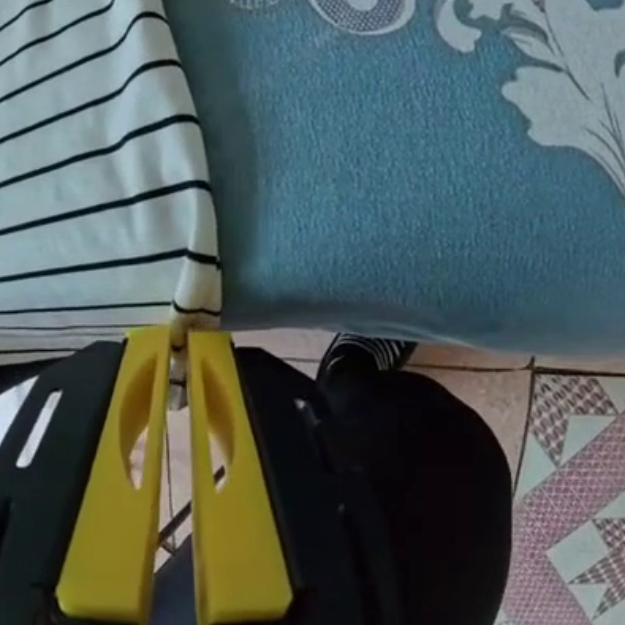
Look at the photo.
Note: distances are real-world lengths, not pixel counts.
Question: how far point column 541, row 119 from point column 491, row 154
Answer: 1.3 inches.

Question: Between point column 557, row 522 and point column 380, row 86, how far is it?
Answer: 44.2 inches.

Question: distance between point column 407, row 195 and point column 57, row 215?
Answer: 8.3 inches.

Question: depth of point column 541, row 119
Answer: 7.8 inches.

Question: Depth of point column 5, row 7 from the viewer?
Answer: 9.9 inches.

Question: Which one is less deep in the scene, point column 380, row 86 or point column 57, row 215?
Answer: Point column 380, row 86.

Question: Which of the two, point column 557, row 522 or point column 491, row 154, is further from the camera?
Answer: Point column 557, row 522.

